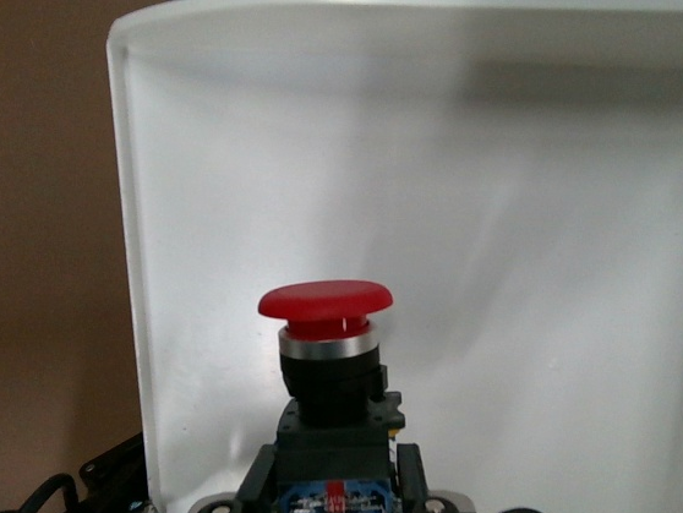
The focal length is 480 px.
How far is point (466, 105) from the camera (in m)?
0.166
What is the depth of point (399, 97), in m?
0.162
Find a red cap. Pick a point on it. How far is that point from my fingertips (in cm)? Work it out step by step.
Where the fingertips would meet: at (338, 468), depth ≈ 16.4 cm
Red cap: at (322, 311), depth ≈ 13.4 cm
Ahead = object depth - fingertip depth = 13.4 - 16.4 = -3.0 cm
Right of the fingertips ≈ -0.3 cm
Down from the fingertips ≈ -5.5 cm
Total distance = sqrt(ahead^2 + right^2 + down^2) = sqrt((-3.0)^2 + (-0.3)^2 + (-5.5)^2) = 6.3 cm
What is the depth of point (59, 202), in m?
0.332
